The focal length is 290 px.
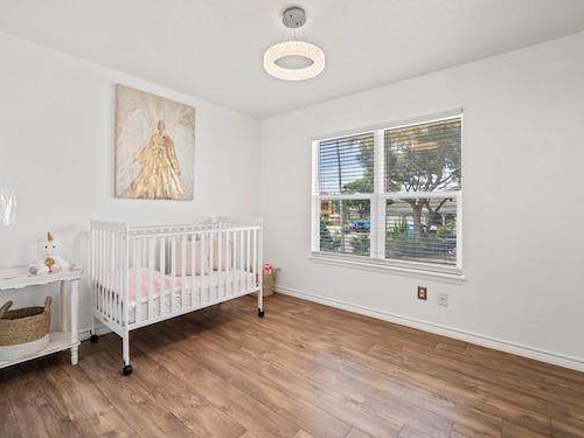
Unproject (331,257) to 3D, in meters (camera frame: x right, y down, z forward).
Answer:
(0.41, 0.41, 3.12)

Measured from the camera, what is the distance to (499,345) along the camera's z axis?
2179mm

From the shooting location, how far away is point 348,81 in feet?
8.56

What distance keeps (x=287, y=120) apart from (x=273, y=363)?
2608 millimetres

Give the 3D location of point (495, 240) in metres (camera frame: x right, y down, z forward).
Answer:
(1.51, 0.16, 2.20)

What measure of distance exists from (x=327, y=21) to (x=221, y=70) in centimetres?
102

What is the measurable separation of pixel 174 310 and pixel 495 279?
93.8 inches

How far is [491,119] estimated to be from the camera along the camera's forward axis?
2200 mm

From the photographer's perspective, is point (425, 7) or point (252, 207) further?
point (252, 207)

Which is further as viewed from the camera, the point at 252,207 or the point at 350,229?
the point at 252,207

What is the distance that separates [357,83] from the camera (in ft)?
8.73

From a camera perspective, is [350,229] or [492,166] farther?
[350,229]

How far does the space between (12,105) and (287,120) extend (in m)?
2.42

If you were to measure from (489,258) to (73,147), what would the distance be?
325cm

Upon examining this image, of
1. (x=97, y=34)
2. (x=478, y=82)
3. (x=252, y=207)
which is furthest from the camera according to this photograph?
(x=252, y=207)

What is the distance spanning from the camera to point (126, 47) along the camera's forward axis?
6.72 ft

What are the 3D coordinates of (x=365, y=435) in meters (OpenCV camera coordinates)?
(0.33, 0.99, 1.35)

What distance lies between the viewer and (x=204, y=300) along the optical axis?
234 cm

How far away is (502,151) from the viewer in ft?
7.08

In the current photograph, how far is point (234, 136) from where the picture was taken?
344 centimetres

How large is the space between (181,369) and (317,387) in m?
0.87

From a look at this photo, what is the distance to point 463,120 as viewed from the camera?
7.60 ft

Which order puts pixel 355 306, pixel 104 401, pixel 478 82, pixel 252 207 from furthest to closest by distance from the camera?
pixel 252 207 > pixel 355 306 > pixel 478 82 > pixel 104 401
